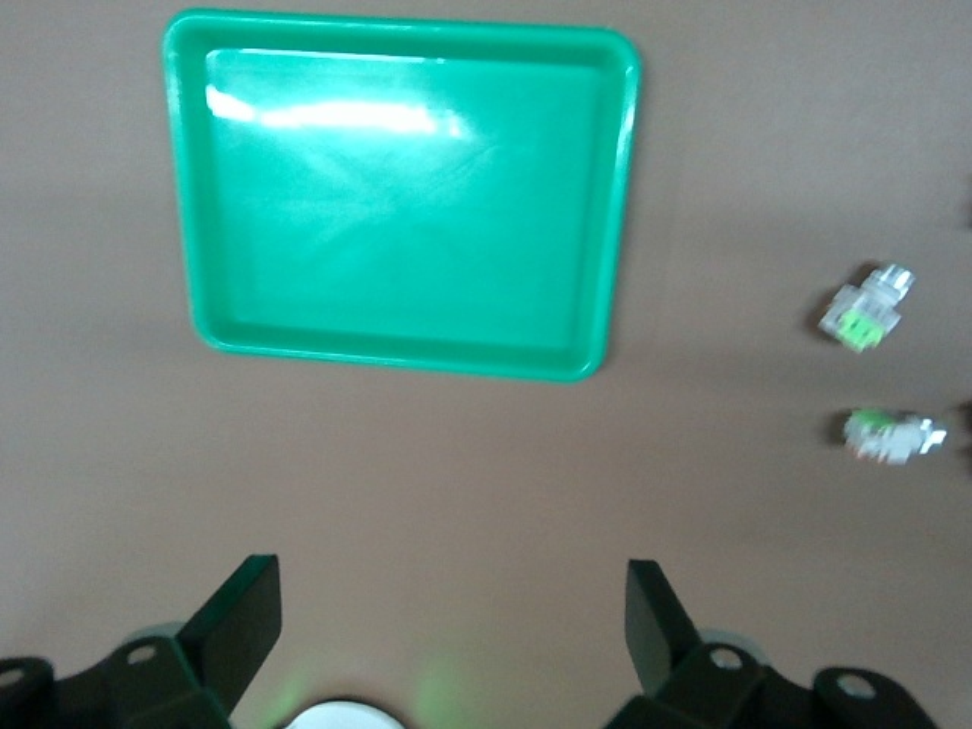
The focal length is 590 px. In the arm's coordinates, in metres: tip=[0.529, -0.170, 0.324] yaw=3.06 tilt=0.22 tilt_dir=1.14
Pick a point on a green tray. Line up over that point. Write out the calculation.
Green tray: at (400, 186)
Going straight down, the gripper lands at: (508, 328)
Offset right in the picture ≈ -0.083 m
Offset up in the picture ≈ 0.115 m
Picture right, in the arm's axes = (cos(yaw), sin(yaw)) = (cos(3.06), sin(3.06)) = (-0.997, 0.082)
Picture up, in the arm's axes = (-sin(yaw), cos(yaw)) = (-0.082, -0.997)
Move = offset right * picture right + offset up * picture up = -0.083 * (-0.997, 0.082) + 0.115 * (-0.082, -0.997) = (0.073, -0.121) m
Goal = tip + move = (0.529, -0.170) + (0.073, -0.121) = (0.602, -0.291) m
Distance to move = sqrt(0.073^2 + (-0.121)^2) = 0.141 m
Lined up before the move (within 0.02 m)? 0.141 >= 0.02, so no
